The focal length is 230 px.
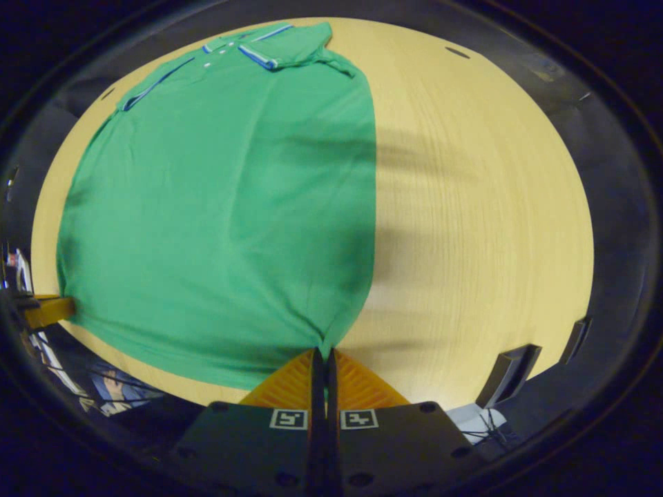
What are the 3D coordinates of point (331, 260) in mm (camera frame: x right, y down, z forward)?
(0, 9, 143)

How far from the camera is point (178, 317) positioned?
136 mm

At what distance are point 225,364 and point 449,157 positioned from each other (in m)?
0.260

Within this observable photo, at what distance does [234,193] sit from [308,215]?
57 mm

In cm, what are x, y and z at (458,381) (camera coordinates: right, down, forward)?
(11.7, 13.2, 13.8)

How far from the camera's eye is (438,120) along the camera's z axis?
0.153 metres

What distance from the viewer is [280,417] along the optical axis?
0.054 m

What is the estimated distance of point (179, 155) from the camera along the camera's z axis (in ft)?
0.465

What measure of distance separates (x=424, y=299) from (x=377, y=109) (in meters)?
0.177

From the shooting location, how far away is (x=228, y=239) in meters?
0.141

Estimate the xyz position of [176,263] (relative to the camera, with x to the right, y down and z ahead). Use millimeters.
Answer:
(-117, 12, 138)

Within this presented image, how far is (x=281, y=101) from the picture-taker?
5.86 inches

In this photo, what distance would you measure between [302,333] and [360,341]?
0.040 metres

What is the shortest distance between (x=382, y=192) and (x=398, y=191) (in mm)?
12

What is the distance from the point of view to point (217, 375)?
135 mm

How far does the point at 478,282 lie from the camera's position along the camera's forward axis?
5.62 inches

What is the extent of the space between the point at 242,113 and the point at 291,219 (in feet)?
0.402

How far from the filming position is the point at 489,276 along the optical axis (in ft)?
0.469
